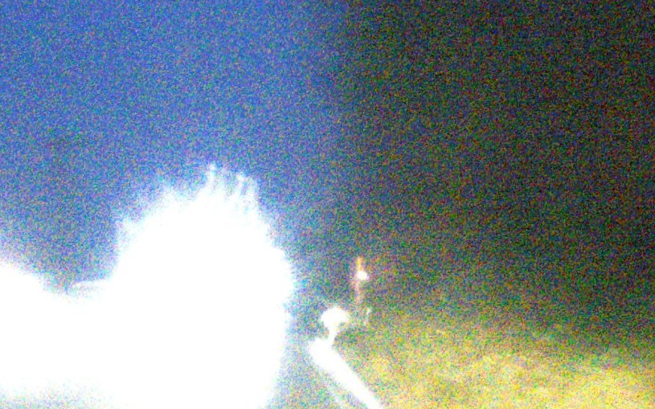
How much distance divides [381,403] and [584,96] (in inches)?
182

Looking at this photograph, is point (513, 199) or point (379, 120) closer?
point (513, 199)

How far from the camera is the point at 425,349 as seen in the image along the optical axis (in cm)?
2206

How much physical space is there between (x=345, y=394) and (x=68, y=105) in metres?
16.3

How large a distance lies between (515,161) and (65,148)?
616 inches

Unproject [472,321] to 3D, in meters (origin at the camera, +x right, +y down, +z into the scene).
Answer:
(2.27, 1.77, 20.56)

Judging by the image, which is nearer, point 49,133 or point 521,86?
point 521,86

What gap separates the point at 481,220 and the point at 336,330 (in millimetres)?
17333

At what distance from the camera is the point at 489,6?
19742 millimetres

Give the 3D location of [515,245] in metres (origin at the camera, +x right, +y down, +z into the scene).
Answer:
(3.20, 0.67, 22.33)

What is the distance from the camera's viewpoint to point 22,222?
109 ft

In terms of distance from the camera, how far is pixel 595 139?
16973 mm

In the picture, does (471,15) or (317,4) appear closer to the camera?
(471,15)

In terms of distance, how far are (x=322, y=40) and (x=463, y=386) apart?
20.9m

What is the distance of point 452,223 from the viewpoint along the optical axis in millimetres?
24359

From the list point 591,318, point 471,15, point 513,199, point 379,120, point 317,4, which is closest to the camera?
point 591,318

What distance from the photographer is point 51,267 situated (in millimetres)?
33355

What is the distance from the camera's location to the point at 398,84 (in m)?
38.2

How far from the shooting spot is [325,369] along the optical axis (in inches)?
1024

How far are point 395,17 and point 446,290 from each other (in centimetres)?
623

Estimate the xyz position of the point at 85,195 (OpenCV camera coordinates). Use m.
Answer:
(-6.30, -0.22, 33.64)

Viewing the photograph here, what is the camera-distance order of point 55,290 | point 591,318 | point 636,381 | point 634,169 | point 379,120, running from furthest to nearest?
point 379,120 > point 55,290 > point 634,169 > point 591,318 > point 636,381

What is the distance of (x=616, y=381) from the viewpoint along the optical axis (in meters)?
11.5
